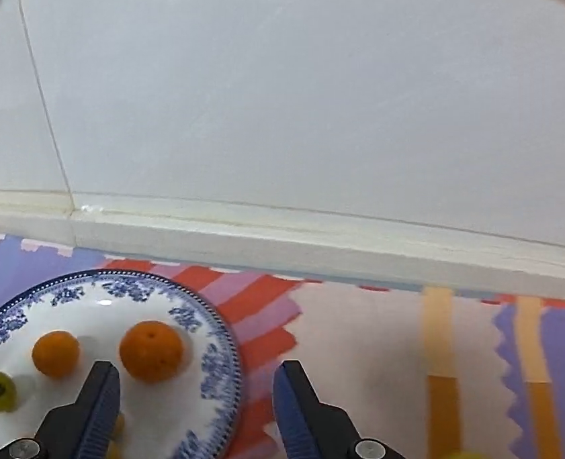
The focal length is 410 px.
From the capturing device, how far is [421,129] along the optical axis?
0.863 ft

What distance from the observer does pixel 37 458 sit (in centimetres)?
6.0

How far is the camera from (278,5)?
0.23 meters

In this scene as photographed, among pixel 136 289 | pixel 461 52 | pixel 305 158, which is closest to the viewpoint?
pixel 461 52

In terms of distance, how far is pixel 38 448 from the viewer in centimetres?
6.3

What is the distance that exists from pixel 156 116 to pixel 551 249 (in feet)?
1.09

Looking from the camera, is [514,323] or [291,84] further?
[514,323]

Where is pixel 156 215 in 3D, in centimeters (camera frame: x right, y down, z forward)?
(-10.5, -1.3, 33.6)

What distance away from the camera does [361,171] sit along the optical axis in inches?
11.39

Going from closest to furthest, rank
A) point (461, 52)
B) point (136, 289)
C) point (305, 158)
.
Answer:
point (461, 52), point (305, 158), point (136, 289)

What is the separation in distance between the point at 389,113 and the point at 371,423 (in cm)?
19.8

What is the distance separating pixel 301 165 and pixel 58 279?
0.720 feet

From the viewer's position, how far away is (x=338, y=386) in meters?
0.26

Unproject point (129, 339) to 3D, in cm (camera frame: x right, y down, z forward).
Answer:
(-9.6, 7.0, 24.3)

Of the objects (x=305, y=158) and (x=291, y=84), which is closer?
(x=291, y=84)

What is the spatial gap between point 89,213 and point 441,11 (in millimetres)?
322

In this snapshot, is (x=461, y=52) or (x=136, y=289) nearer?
(x=461, y=52)

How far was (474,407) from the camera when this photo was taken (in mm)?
247

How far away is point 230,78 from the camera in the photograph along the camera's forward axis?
0.26 meters

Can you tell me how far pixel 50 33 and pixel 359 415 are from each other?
34.3 centimetres

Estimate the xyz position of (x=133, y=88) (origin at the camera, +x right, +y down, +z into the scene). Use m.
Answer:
(-0.102, -0.103, 0.270)

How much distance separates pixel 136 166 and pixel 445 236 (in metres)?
0.25

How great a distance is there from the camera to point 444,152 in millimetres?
270
